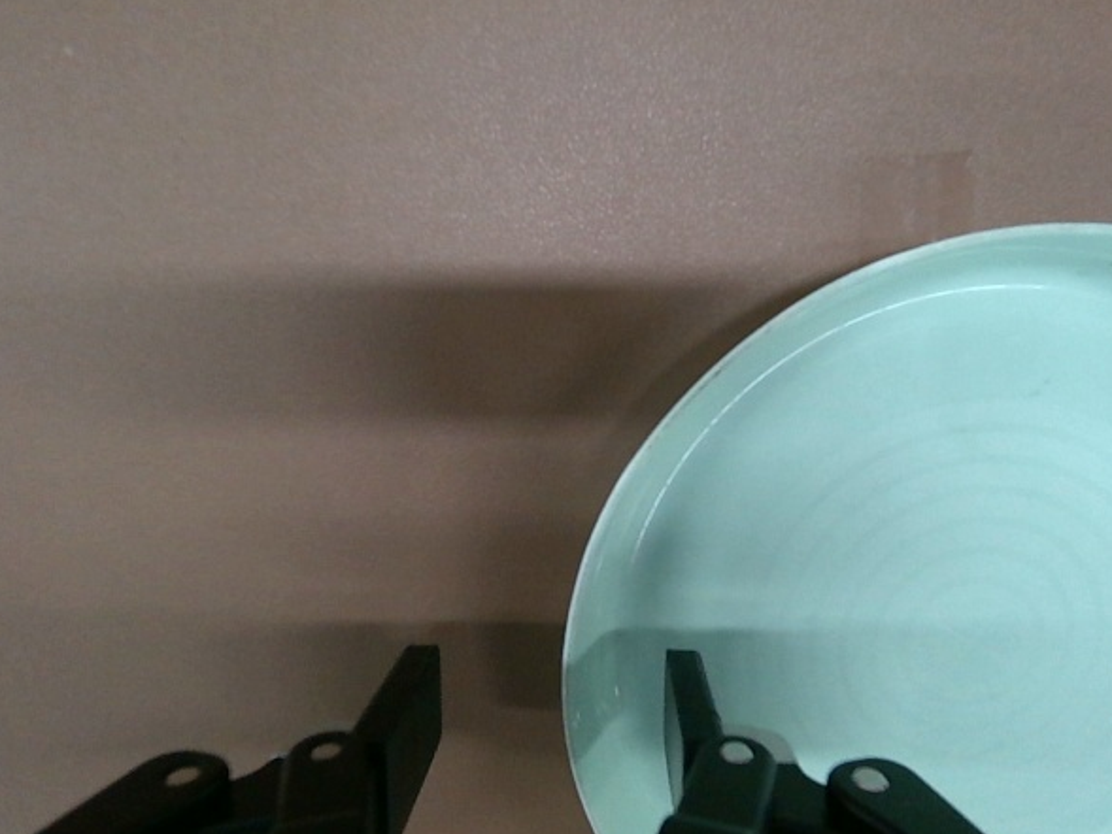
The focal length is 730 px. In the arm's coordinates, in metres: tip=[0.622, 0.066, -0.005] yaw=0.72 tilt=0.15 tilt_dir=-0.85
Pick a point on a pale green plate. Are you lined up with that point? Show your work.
Pale green plate: at (912, 517)
Going straight down, the gripper lands at: (551, 681)
Error right in the image ≈ 0.080 m
Error up in the image ≈ 0.038 m
Image right, in the arm's axes = (cos(yaw), sin(yaw)) = (cos(0.72), sin(0.72)) = (0.752, 0.659)
Image up, in the arm's axes = (-sin(yaw), cos(yaw)) = (-0.659, 0.752)
Move = error right * image right + error up * image up = 0.080 * (0.752, 0.659) + 0.038 * (-0.659, 0.752) = (0.035, 0.081) m
Goal = tip + move = (0.622, 0.066) + (0.035, 0.081) = (0.657, 0.147) m
Length of the move = sqrt(0.035^2 + 0.081^2) = 0.088 m
Lined up (within 0.02 m)? 0.088 >= 0.02, so no
